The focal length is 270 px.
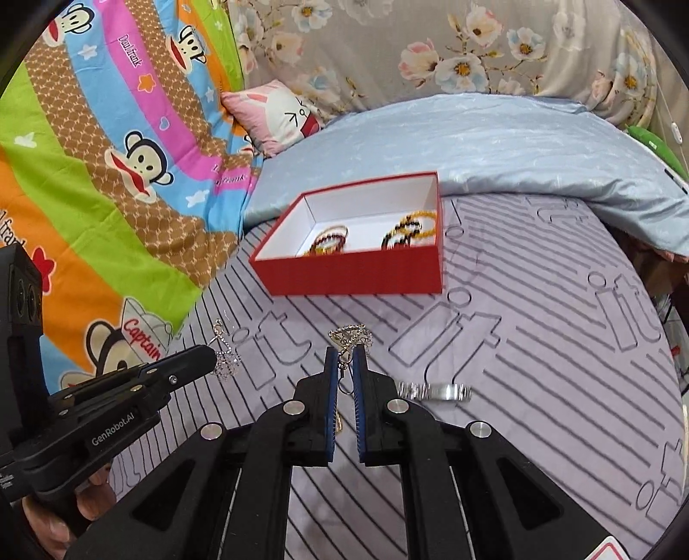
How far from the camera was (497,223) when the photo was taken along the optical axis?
31.8 centimetres

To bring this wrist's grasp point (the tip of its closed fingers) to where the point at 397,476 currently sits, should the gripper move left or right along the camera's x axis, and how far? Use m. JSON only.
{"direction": "right", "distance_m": 0.038}

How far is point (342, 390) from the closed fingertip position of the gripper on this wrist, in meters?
0.11

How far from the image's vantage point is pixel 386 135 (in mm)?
662

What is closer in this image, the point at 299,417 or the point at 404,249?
the point at 299,417

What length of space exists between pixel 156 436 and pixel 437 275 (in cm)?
39.1

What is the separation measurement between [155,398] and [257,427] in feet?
0.24

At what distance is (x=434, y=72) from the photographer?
0.77 meters

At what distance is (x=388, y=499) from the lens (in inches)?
5.94

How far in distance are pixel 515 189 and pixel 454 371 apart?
326 millimetres

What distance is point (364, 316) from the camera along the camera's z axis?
0.28 meters

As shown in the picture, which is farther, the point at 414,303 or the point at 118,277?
the point at 118,277

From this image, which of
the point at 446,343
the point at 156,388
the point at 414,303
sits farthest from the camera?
the point at 414,303

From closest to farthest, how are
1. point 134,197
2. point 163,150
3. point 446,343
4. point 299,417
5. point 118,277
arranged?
point 299,417
point 446,343
point 118,277
point 134,197
point 163,150

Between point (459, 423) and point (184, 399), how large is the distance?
0.31m

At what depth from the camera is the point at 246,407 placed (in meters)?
0.25

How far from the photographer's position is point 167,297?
394mm

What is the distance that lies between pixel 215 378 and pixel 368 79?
1.18 m

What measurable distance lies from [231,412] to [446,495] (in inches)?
10.36

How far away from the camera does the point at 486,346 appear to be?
0.21 meters

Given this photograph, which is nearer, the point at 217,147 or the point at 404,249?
the point at 404,249

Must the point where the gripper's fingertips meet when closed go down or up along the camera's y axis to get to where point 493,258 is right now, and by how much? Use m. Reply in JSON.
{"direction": "up", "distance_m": 0.074}

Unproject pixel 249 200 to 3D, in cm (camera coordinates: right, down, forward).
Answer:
(-23.2, -21.5, 58.7)

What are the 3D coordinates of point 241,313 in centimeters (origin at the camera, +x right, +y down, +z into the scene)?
(-14.6, 3.3, 35.3)

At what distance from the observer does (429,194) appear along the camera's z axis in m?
0.37

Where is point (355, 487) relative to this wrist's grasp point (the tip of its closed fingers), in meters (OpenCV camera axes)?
(0.007, 0.115, 0.036)

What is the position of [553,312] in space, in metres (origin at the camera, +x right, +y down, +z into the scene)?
(0.204, 0.022, 0.203)
